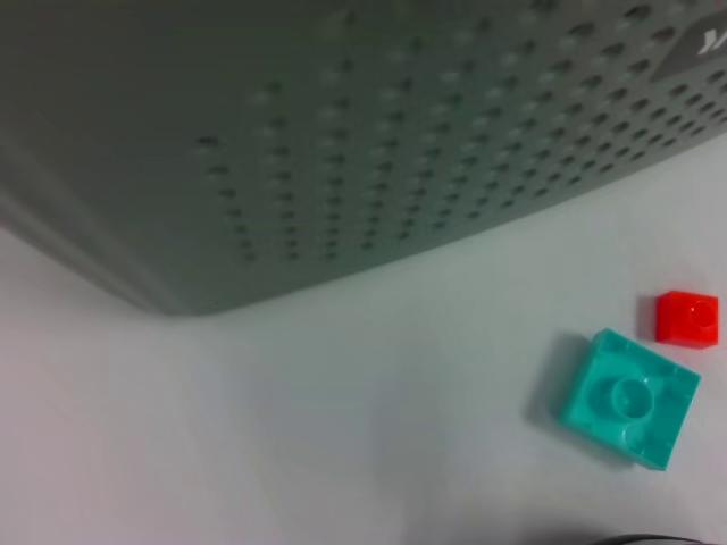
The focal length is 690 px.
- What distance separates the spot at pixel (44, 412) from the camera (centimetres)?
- I'd estimate 20.9cm.
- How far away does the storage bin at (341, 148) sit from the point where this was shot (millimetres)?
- Approximately 121mm.
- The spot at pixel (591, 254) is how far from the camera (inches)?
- 9.2in or so.
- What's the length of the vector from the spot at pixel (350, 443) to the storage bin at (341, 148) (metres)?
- Around 0.118m.
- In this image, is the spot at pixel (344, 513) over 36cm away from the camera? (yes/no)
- no
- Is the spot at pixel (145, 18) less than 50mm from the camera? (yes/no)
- no
